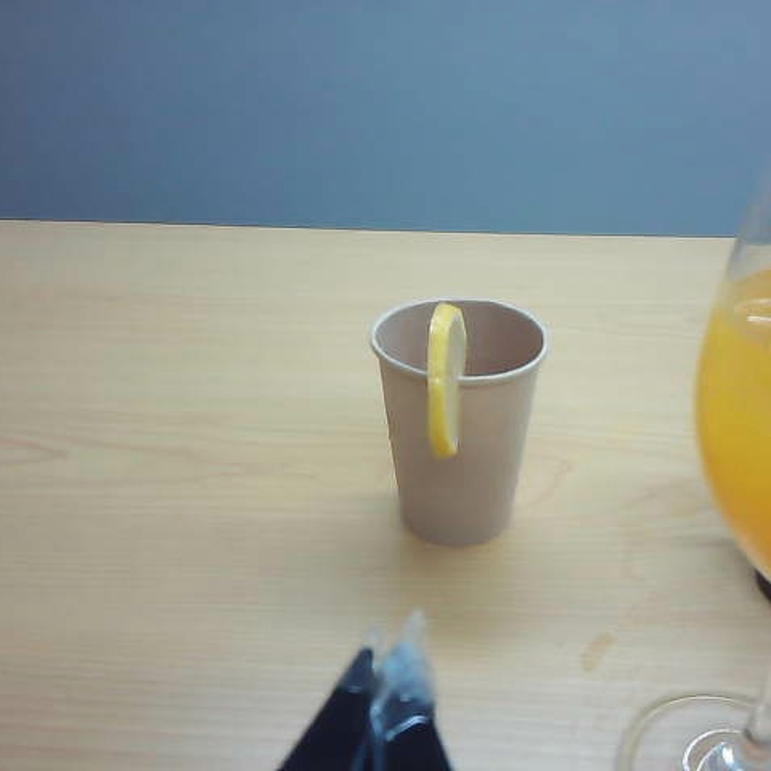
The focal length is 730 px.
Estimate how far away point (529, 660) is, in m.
0.271
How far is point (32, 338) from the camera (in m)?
0.497
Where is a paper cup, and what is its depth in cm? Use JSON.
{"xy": [455, 498], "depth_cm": 30.3}
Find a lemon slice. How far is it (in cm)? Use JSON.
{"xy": [447, 333], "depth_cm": 25.0}
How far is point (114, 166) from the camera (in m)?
0.685
